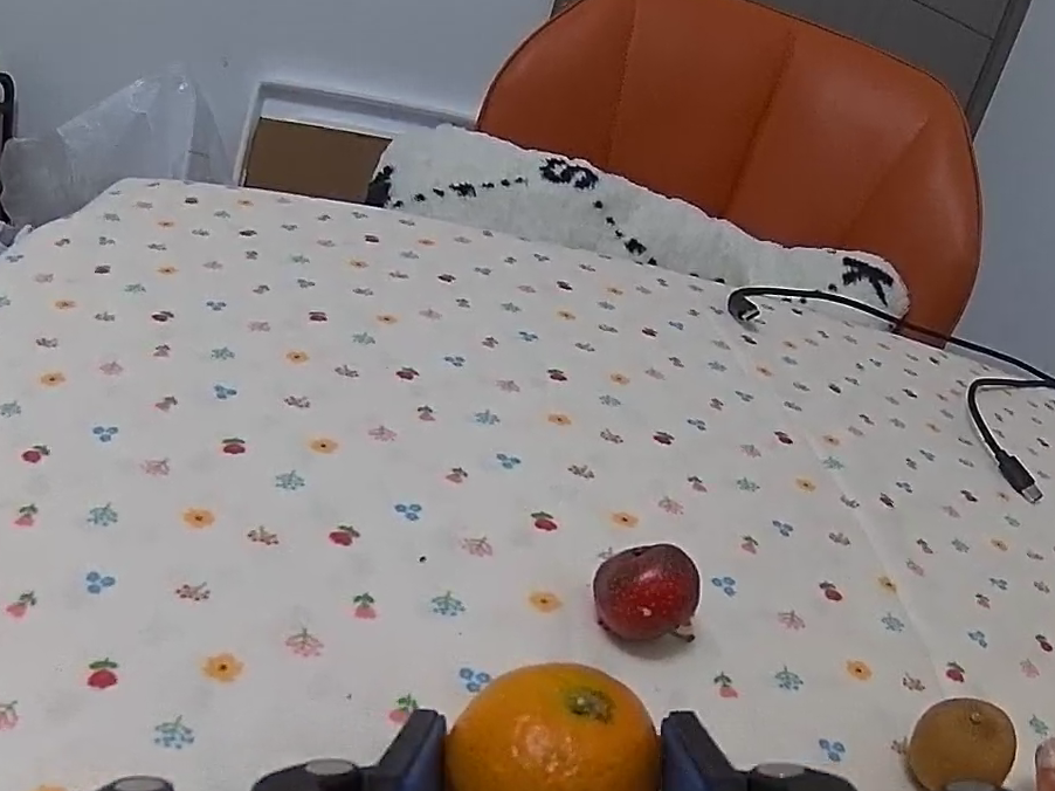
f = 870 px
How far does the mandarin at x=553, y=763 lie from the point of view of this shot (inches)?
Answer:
5.4
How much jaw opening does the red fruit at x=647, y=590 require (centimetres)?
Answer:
2.6
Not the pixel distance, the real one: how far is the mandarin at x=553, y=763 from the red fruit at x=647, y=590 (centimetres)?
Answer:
7.4
